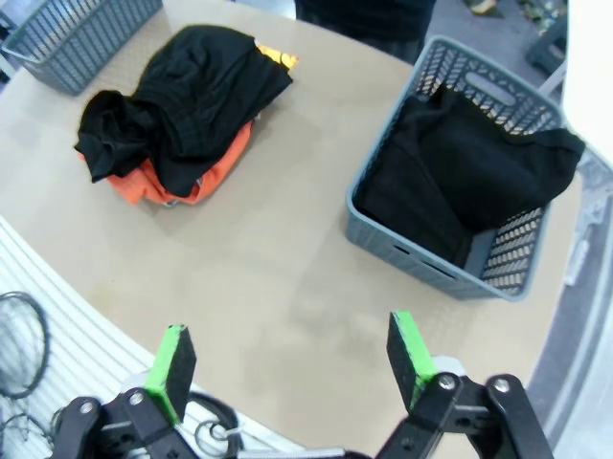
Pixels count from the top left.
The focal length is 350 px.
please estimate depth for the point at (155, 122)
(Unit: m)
Around 0.404 meters.
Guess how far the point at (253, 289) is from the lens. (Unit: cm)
Around 44.3 centimeters.
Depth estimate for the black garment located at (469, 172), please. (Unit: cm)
Around 35.6 centimeters.
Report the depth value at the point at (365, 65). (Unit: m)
Around 0.533 meters.
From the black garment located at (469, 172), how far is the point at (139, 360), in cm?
Around 59.0 centimeters.
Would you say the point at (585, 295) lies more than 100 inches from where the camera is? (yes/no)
No.
